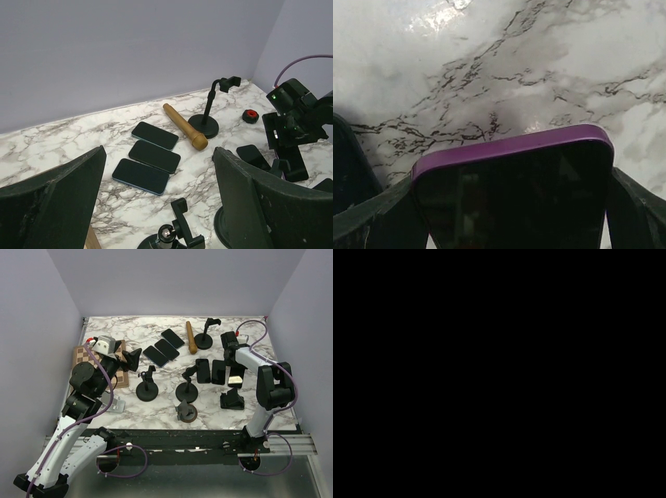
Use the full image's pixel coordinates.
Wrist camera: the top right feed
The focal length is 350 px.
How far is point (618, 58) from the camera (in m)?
0.209
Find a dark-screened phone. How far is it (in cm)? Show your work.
Pixel: (514, 226)
Edges: (436, 245), (604, 213)
Apparent span = √((604 - 436)² + (245 - 213)²) = 171 px
Actual span ≈ 6.7 cm
Distance from the camera = focal length · actual span / apparent span = 350 · 6.7 / 171 = 13.7 cm
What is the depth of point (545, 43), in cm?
19.1
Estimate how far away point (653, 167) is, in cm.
23.5
